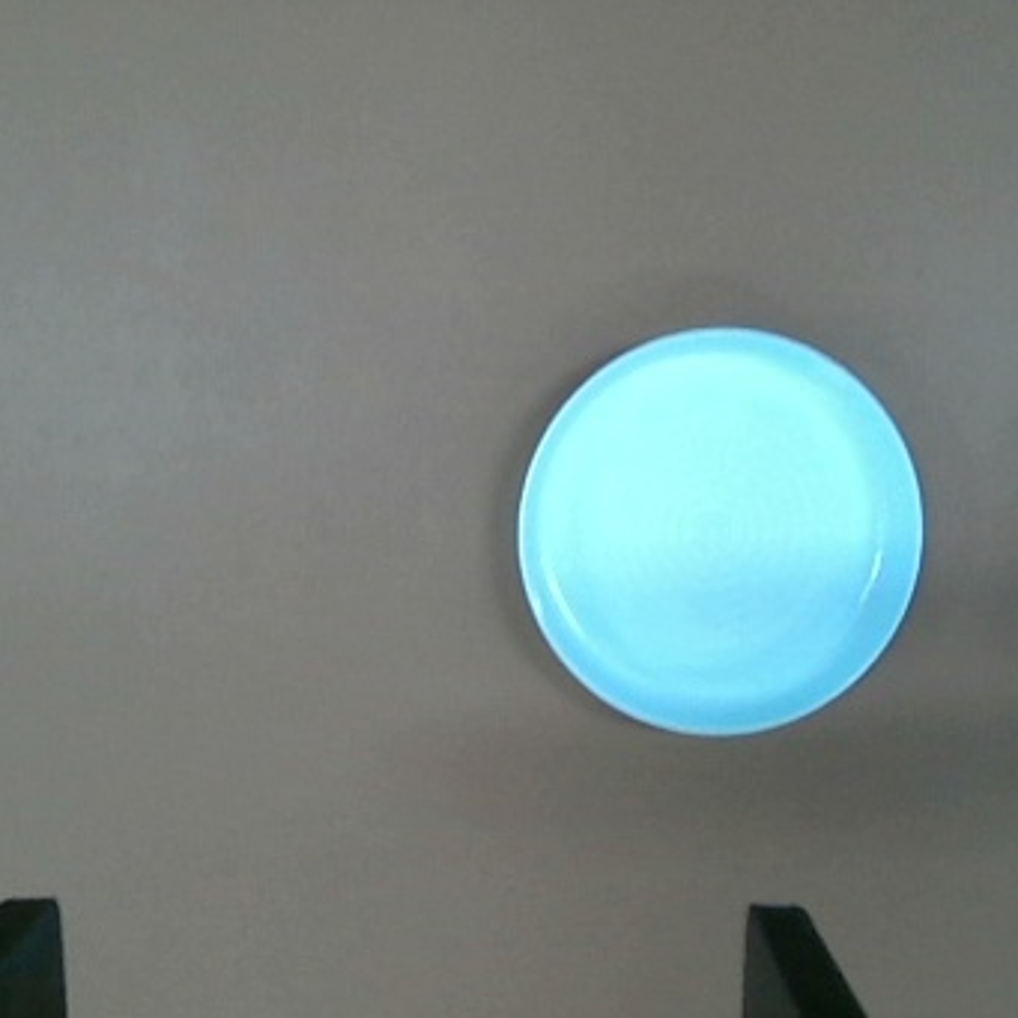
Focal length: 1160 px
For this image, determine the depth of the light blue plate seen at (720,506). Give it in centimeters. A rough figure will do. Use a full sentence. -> The light blue plate seen at (720,506) is at a depth of 55 centimeters.
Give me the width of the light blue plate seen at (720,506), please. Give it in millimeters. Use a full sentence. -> From the image, the width of the light blue plate seen at (720,506) is estimated at 185 millimeters.
